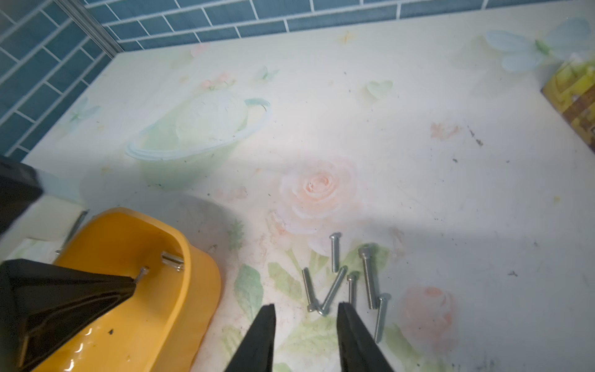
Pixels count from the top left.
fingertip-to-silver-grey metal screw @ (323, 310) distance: 0.105 m
